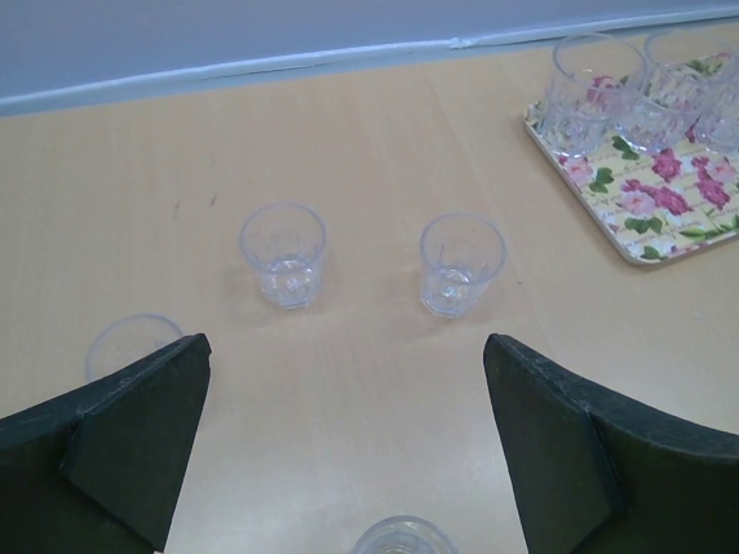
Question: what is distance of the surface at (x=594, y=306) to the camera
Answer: 43 cm

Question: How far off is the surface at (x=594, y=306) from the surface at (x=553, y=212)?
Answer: 10 cm

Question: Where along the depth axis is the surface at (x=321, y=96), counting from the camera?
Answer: 56 cm

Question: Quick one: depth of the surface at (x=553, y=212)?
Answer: 48 cm

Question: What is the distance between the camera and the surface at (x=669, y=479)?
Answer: 6 cm

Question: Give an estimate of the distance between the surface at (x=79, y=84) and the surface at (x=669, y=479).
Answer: 66 cm

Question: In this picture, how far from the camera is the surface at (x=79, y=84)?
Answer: 56 cm

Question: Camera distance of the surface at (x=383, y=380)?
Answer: 39 cm

